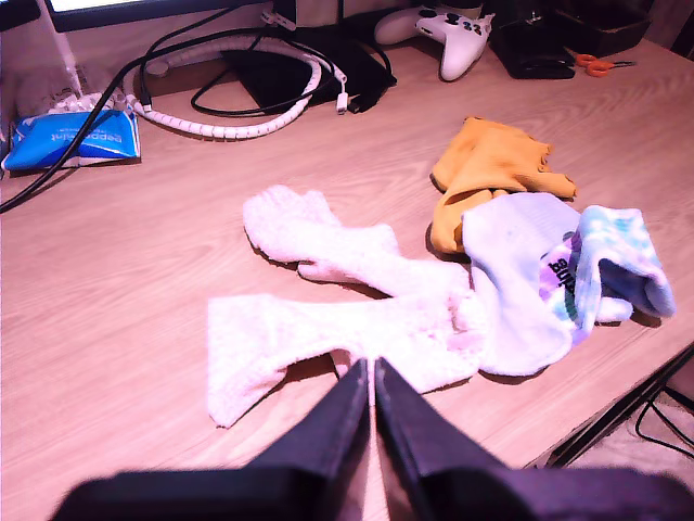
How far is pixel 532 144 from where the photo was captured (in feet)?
1.721

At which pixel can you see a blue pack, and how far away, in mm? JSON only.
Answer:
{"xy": [108, 135], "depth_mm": 494}

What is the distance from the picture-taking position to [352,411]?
100mm

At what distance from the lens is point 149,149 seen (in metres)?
0.521

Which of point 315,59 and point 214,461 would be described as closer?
point 214,461

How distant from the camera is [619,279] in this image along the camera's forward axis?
1.288 feet

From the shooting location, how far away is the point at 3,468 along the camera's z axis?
29.4 centimetres

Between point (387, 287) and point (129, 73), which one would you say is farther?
point (129, 73)

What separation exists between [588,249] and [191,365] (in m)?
0.298

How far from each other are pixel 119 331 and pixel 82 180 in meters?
0.196

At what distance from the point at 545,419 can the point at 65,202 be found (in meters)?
0.448

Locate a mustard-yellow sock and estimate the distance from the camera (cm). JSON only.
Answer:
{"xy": [487, 163], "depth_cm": 46.7}

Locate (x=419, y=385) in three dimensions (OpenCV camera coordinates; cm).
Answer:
(4.4, 8.1, 33.2)

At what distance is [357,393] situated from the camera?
108mm

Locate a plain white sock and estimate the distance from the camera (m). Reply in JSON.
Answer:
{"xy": [510, 271], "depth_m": 0.384}

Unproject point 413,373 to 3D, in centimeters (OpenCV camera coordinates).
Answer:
(4.0, 7.3, 33.4)

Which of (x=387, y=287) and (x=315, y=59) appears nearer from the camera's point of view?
(x=387, y=287)

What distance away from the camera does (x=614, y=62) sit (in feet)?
2.444

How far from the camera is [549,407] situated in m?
0.346

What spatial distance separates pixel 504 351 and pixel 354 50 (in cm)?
48.7

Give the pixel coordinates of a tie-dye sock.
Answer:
(618, 255)
